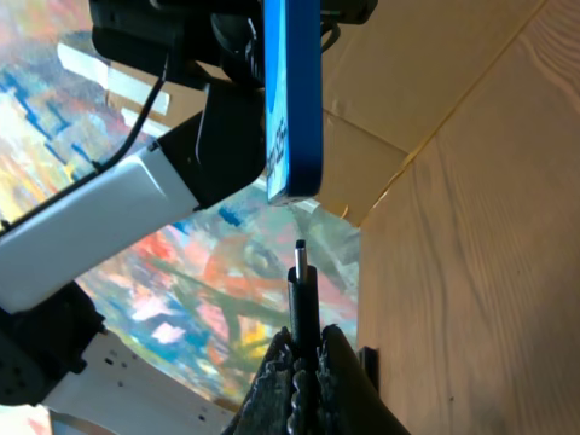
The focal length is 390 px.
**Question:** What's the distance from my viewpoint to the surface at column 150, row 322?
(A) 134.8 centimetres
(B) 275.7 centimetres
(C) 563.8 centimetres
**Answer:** A

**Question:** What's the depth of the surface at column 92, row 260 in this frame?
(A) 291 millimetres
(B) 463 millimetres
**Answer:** A

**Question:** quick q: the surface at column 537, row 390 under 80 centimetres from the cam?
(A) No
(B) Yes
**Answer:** B

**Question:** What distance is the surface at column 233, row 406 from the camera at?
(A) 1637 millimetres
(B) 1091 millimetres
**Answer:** A

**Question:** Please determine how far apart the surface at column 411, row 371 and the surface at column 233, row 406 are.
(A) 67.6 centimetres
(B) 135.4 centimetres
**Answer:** B

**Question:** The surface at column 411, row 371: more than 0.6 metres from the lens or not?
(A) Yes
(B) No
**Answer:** B

